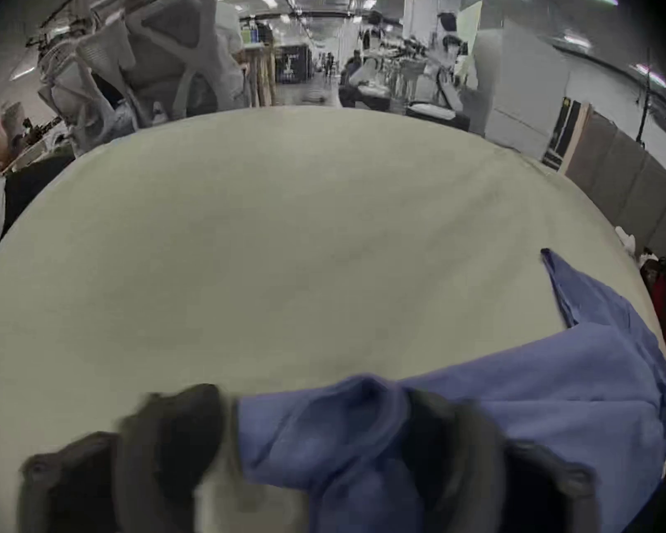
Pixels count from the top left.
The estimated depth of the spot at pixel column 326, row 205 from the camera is 20.1 cm.
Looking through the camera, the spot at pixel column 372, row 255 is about 16.3 cm away.
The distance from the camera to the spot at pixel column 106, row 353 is 9.2 cm.
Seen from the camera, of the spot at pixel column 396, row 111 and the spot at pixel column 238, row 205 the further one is the spot at pixel column 396, row 111.
